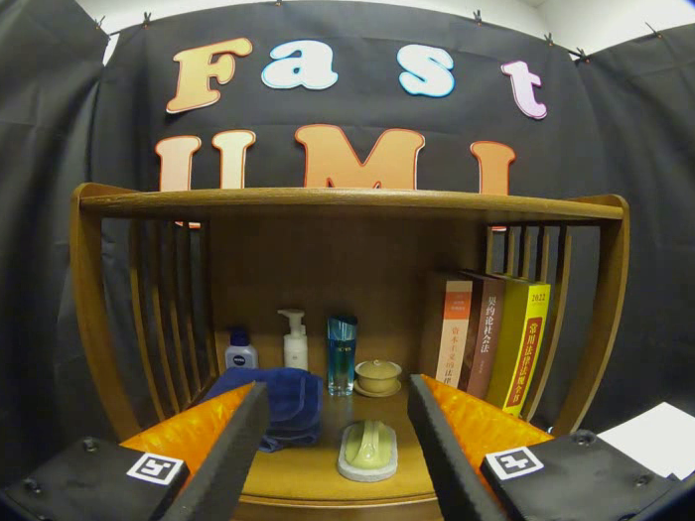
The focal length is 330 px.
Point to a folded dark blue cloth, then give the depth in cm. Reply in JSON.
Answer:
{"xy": [281, 403], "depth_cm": 42.5}

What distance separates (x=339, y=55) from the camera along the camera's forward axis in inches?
33.47

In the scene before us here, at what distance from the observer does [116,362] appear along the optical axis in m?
0.277

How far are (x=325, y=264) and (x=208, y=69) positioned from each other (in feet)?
2.875

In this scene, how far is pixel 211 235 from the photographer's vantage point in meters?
0.585

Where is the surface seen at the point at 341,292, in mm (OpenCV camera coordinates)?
(-12, 69, 613)

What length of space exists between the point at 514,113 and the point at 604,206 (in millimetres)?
878

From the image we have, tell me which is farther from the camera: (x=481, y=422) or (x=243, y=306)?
(x=243, y=306)

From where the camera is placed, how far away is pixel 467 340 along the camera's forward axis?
48.5 cm

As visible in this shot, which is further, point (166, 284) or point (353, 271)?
point (353, 271)

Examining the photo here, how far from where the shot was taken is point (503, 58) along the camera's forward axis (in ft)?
2.828

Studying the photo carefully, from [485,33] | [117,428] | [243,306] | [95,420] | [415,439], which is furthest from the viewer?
[485,33]

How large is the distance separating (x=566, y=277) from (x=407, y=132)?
2.398 feet

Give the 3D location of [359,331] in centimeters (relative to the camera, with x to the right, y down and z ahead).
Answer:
(2.5, 16.0, 62.1)

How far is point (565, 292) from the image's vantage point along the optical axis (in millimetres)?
363

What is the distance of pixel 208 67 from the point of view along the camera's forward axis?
82.8 cm

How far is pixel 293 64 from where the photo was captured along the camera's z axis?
84.9cm

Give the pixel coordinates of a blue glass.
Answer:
(341, 353)

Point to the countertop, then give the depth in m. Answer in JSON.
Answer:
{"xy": [303, 473], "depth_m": 0.338}

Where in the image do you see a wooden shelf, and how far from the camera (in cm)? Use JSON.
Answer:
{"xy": [343, 204], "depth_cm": 24.8}

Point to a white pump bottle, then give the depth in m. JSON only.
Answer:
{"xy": [294, 340], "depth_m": 0.574}

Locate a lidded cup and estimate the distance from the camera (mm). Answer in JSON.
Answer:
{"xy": [378, 376], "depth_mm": 544}

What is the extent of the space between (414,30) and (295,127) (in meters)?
0.617
